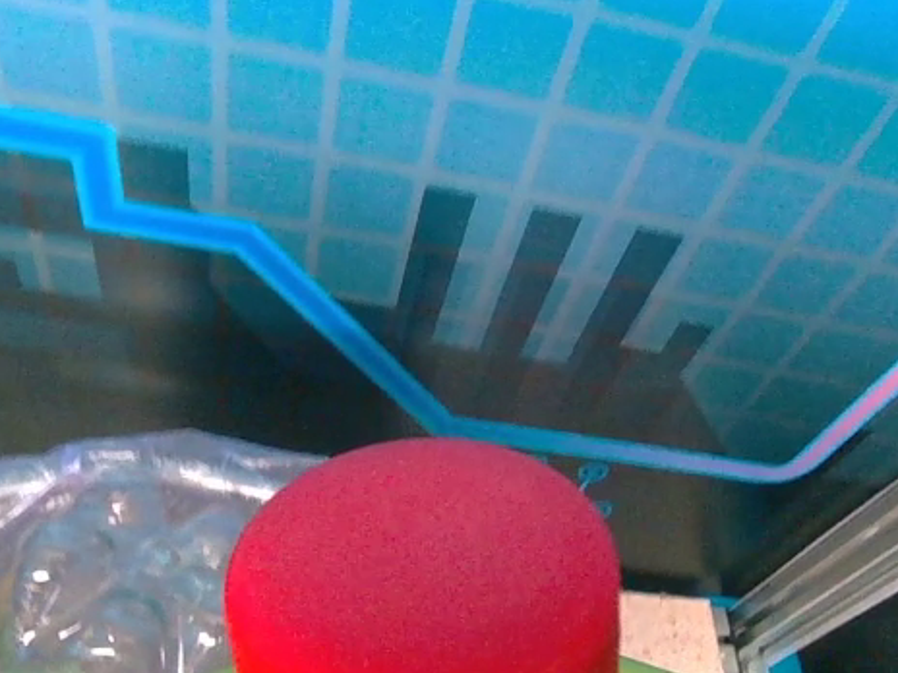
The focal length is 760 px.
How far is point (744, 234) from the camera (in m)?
0.303
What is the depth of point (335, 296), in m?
0.334
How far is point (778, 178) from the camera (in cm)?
28.2
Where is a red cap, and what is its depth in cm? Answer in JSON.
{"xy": [422, 592], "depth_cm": 5.7}
